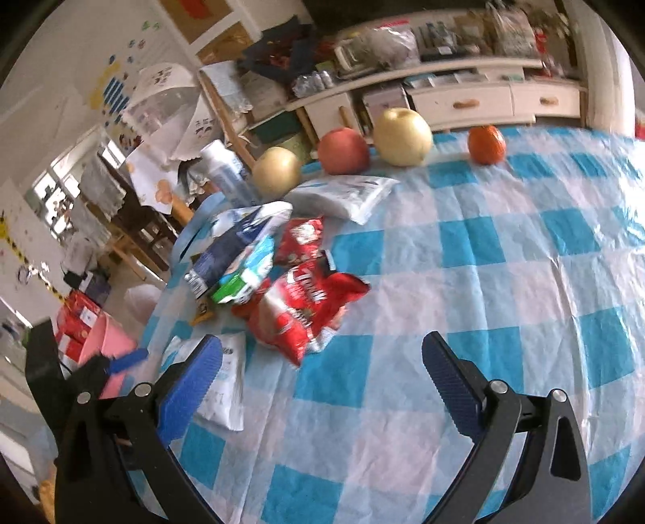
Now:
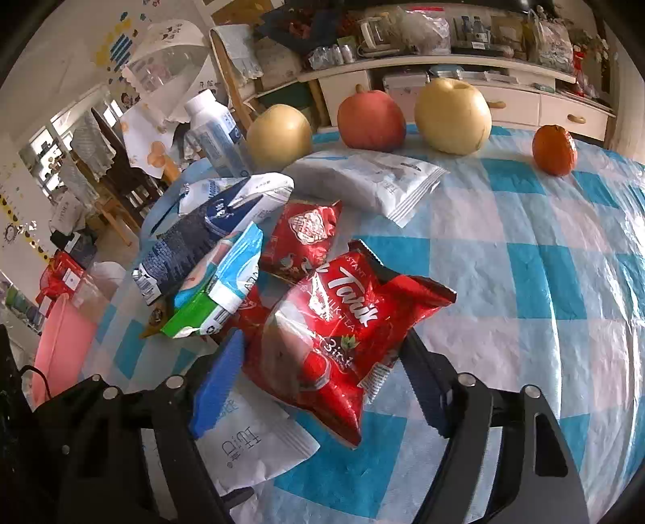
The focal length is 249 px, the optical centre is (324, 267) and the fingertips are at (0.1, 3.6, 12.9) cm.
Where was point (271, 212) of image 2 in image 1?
[278, 227]
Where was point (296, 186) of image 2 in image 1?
[294, 208]
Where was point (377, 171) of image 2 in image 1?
[347, 190]
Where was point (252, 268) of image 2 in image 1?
[268, 262]
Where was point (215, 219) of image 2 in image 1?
[244, 233]
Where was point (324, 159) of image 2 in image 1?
[310, 187]
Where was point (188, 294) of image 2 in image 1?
[228, 276]
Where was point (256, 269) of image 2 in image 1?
[271, 263]
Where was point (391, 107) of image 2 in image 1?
[356, 139]
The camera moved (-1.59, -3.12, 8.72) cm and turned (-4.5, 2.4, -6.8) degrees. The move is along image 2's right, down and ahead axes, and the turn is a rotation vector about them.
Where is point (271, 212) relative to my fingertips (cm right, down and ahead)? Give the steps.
Match in image 1: (278, 227)
Lens distortion: too large to triangulate
Estimated depth ~ 15.9 cm
Right of the camera = (x - centre x) * depth / focal length = (271 - 324) * 15.9 / 249 = -3.4 cm
Down from the camera = (y - centre y) * depth / focal length = (212 - 267) * 15.9 / 249 = -3.5 cm
Offset = (right, down, depth) - fingertips = (-3.4, -3.5, 15.9) - (0.1, 3.6, 12.9) = (-3.5, -7.1, 3.0) cm
Would closing now pinch that exact spot? no
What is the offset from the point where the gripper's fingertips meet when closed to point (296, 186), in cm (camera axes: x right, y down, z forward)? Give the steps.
Match in image 1: (294, 208)
Lens distortion: small
Corrected for the turn = (294, 208) rotated by (4.5, -2.4, 6.8) degrees = (291, 183)
Disparity in x = 291 - 296 = -5 px, too small to triangulate
Estimated depth ~ 21.1 cm
Right of the camera ~ -2.5 cm
Down from the camera ~ -7.1 cm
Offset = (right, down, depth) - fingertips = (-2.5, -7.1, 21.1) - (0.1, 3.6, 12.9) = (-2.6, -10.7, 8.2) cm
Would closing now pinch that exact spot? no
